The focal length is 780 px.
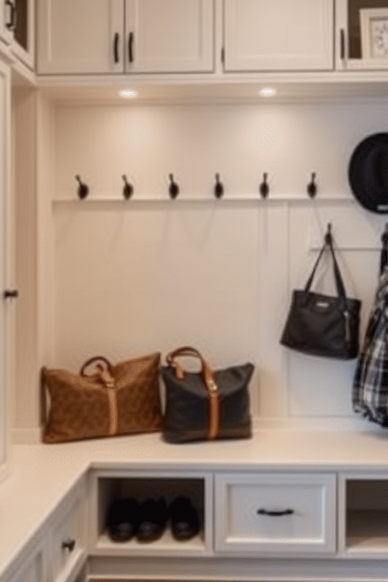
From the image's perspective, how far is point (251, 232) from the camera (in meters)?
3.52

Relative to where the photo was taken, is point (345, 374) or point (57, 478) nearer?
point (57, 478)

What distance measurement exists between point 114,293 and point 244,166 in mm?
819

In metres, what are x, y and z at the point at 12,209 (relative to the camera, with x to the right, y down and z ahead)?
(-0.70, -0.32, 3.06)

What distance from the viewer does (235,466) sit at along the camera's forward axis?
2.95 metres

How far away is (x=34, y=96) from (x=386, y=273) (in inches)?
65.2

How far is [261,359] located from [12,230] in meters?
1.27

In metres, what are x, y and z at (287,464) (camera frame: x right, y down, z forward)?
(0.36, 0.66, 2.94)

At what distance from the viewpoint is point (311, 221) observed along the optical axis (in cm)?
350

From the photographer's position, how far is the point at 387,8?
126 inches

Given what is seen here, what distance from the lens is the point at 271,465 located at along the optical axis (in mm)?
2936

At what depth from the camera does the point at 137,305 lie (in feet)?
11.7

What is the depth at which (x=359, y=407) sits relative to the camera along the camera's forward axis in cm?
335

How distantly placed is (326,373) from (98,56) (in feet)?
5.48

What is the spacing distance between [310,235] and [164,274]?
2.23 feet

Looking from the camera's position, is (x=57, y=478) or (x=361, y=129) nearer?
(x=57, y=478)

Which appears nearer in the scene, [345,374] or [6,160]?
[6,160]

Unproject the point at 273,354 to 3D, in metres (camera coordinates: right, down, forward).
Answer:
(0.36, 0.29, 3.51)

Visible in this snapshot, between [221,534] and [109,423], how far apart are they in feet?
2.23

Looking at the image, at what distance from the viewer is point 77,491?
113 inches

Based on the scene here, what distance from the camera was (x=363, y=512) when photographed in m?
3.42
